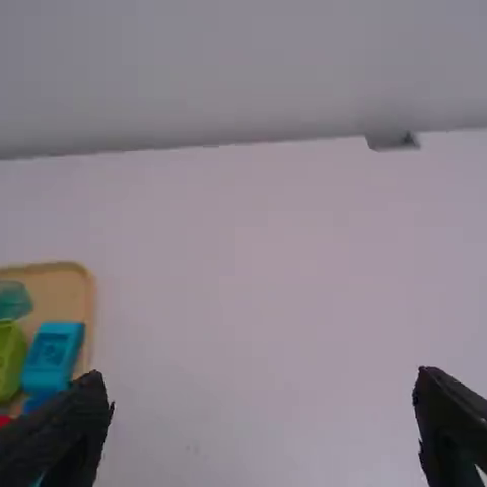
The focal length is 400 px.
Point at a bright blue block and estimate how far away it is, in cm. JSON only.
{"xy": [54, 351], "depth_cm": 32.3}
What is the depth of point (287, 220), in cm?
44.3
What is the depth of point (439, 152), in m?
0.517
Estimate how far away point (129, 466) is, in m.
0.297
